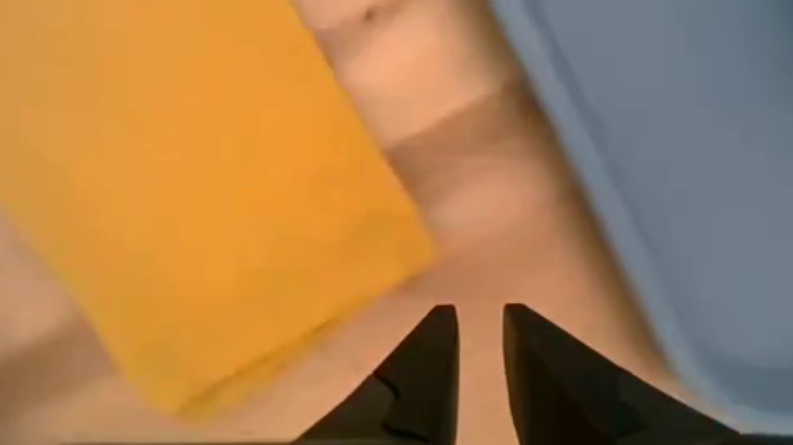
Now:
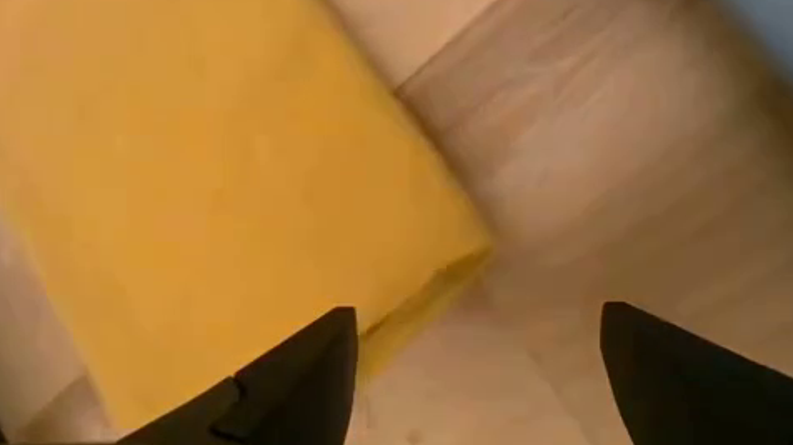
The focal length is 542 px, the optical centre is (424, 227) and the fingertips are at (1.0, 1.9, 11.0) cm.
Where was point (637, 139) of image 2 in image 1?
[514, 203]
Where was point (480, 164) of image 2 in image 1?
[431, 204]
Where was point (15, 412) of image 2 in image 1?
out of view
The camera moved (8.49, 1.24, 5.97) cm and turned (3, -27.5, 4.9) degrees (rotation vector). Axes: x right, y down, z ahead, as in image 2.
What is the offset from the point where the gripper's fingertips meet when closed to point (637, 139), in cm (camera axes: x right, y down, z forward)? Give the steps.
Same point in image 1: (514, 203)
Lens distortion: small
With the camera's turn undone = (514, 203) rotated by (-3, 27.5, -4.9) degrees = (829, 207)
Disparity in x = 829 − 637 = 192 px
Pixels from centre = 829 − 424 = 405 px
Depth = (focal length × move right − pixels from centre × move ahead) / disparity = (542 × 8.49 − 405 × 5.97) / 192 = (4601.58 − 2417.85) / 192 = 2183.73 / 192 = 11.4 cm
Right of the camera = (x − centre x) × depth / focal length = (637 − 424) × 11.4 / 542 = 4.5 cm
Down from the camera = (y − centre y) × depth / focal length = (139 − 227) × 11.4 / 542 = -1.9 cm
Offset = (right, down, depth) − fingertips = (4.5, -1.9, 11.4) − (1.0, 1.9, 11.0) = (3.5, -3.8, 0.4) cm
Between the fingers? no
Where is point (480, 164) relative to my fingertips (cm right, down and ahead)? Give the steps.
Same point in image 1: (431, 204)
Lens distortion: small
With the camera's turn undone = (431, 204) rotated by (-3, 27.5, -4.9) degrees = (714, 219)
Disparity in x = 714 − 480 = 234 px
Pixels from centre = 714 − 424 = 290 px
Depth = (focal length × move right − pixels from centre × move ahead) / disparity = (542 × 8.49 − 290 × 5.97) / 234 = (4601.58 − 1731.3) / 234 = 2870.28 / 234 = 12.3 cm
Right of the camera = (x − centre x) × depth / focal length = (480 − 424) × 12.3 / 542 = 1.3 cm
Down from the camera = (y − centre y) × depth / focal length = (164 − 227) × 12.3 / 542 = -1.4 cm
Offset = (right, down, depth) − fingertips = (1.3, -1.4, 12.3) − (1.0, 1.9, 11.0) = (0.3, -3.3, 1.3) cm
Between the fingers? no
